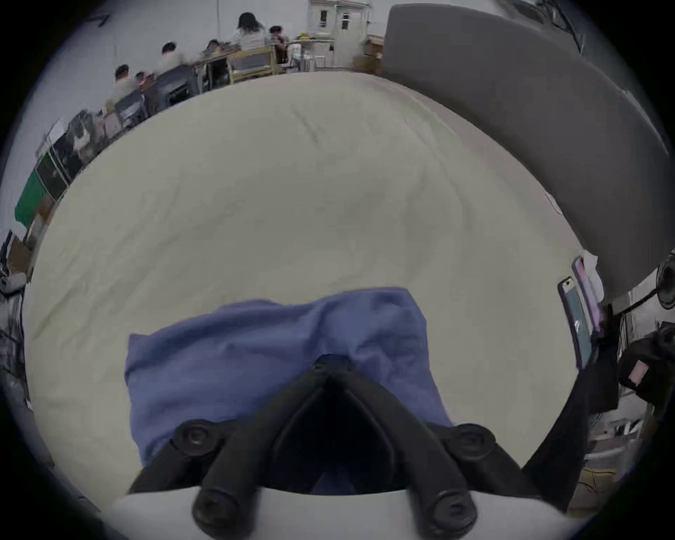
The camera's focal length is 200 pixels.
Question: What's the distance to the spot at pixel <314, 182> from the camera position? Reply in plain English.
Answer: Approximately 22.4cm.

Question: The spot at pixel <209, 310> vs the spot at pixel <454, 229>: is the first one nearer the camera? (yes/no)
Answer: yes

Question: How much distance separates the camera from the spot at pixel <507, 201>? Reply in plain English.
Answer: I'd estimate 26.1cm.

Question: The spot at pixel <409, 373> is less than 20cm from camera, true? (yes/no)
Answer: yes

Question: Can you tell how far the spot at pixel <248, 375> is from the camera? Reply in plain English.
Answer: The spot at pixel <248, 375> sits about 11.2cm away.

Question: What is the depth value of the spot at pixel <314, 137>? Reply in plain English.
Answer: Approximately 27.9cm.

